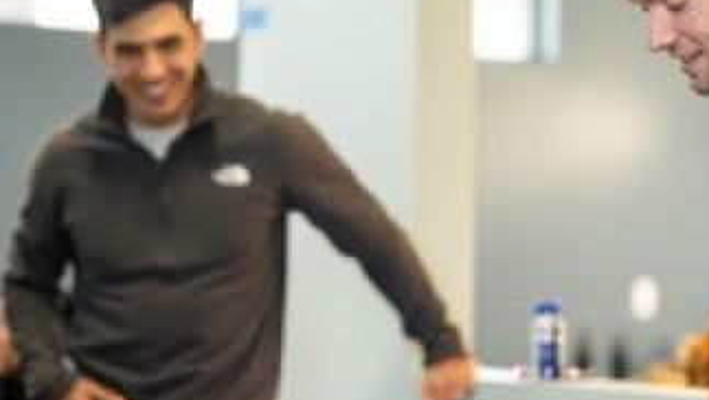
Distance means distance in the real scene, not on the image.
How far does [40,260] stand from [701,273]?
20.4 ft

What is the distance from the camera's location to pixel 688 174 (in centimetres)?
977

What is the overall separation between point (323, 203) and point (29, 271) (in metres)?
0.57

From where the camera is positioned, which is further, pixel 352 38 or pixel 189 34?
pixel 352 38

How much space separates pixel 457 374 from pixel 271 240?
50cm

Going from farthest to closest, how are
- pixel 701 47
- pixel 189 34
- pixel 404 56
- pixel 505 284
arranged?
pixel 505 284 → pixel 404 56 → pixel 189 34 → pixel 701 47

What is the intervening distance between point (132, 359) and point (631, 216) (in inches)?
240

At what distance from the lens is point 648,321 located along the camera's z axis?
9.64 meters

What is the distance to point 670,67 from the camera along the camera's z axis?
9.70 m

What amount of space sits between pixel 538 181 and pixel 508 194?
0.54ft

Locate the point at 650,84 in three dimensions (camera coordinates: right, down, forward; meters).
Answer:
(1.34, -0.52, 9.67)

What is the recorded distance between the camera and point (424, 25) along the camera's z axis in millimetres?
4527

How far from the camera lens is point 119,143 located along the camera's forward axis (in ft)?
12.6

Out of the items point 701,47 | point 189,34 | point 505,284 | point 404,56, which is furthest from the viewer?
point 505,284

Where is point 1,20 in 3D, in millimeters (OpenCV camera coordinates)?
(-1412, -715, 8447)

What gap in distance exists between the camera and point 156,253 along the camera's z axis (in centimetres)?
375

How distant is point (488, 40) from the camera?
9.49 meters

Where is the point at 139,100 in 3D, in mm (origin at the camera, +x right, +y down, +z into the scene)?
(-379, -176, 3731)

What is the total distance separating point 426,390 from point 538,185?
210 inches

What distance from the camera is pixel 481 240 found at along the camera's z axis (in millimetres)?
9344

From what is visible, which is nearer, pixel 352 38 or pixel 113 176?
pixel 113 176

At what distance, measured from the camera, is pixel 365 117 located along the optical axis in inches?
183
